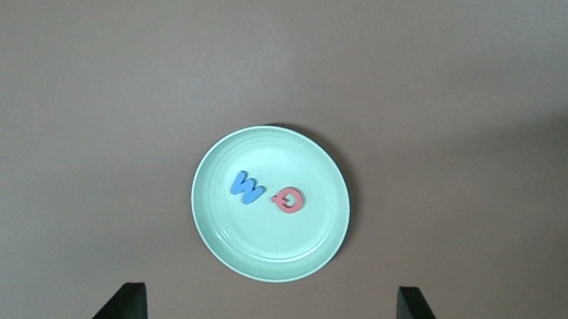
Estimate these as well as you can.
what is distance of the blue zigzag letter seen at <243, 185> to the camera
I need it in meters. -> 0.541 meters
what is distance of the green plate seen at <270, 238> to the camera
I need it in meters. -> 0.550 meters
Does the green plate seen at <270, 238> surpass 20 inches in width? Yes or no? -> No
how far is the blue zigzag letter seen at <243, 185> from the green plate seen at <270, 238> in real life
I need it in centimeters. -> 7.7 centimeters
